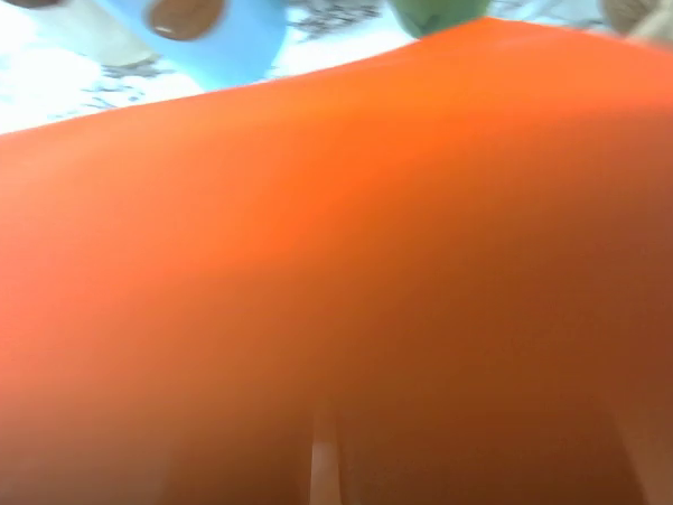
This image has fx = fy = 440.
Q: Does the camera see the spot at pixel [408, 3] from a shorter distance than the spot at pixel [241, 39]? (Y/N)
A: Y
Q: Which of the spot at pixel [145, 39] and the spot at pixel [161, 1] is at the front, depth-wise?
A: the spot at pixel [161, 1]
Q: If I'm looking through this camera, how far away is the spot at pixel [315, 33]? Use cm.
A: 35.1cm
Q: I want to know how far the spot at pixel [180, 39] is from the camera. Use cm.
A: 29.9cm
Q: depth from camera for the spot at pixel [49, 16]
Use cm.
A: 34.1cm
